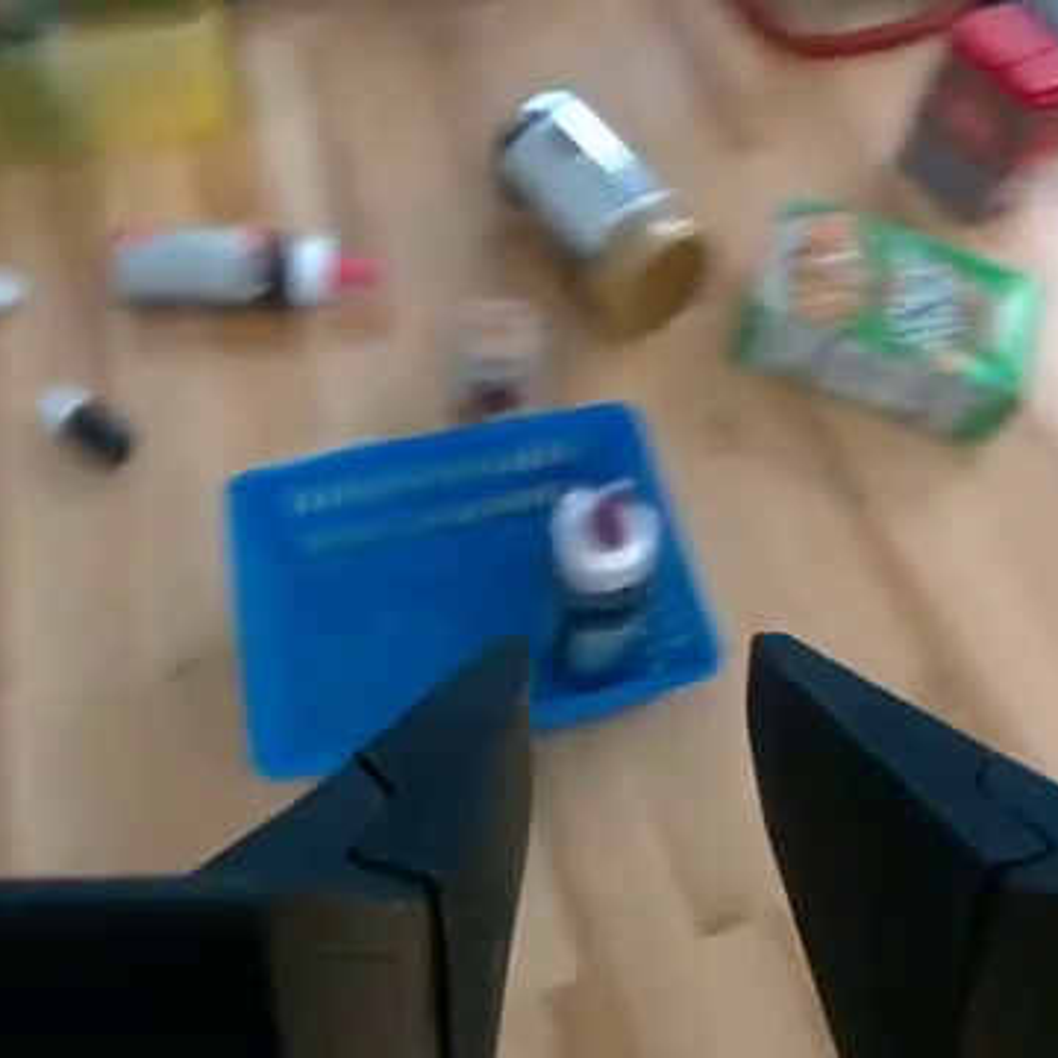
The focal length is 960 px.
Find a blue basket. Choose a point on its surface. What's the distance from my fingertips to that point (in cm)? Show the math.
Where the fingertips would meet: at (663, 690), depth ≈ 10.9 cm
Blue basket: at (389, 533), depth ≈ 38.6 cm
Ahead = object depth - fingertip depth = 38.6 - 10.9 = 27.7 cm
Right of the fingertips ≈ -8.4 cm
Down from the fingertips ≈ -1.6 cm
Straight-line distance = √(ahead² + right² + down²) = √(27.7² + (-8.4)² + (-1.6)²) = 29.0 cm
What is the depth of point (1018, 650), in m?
0.39
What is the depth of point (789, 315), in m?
0.41
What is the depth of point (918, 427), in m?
0.44
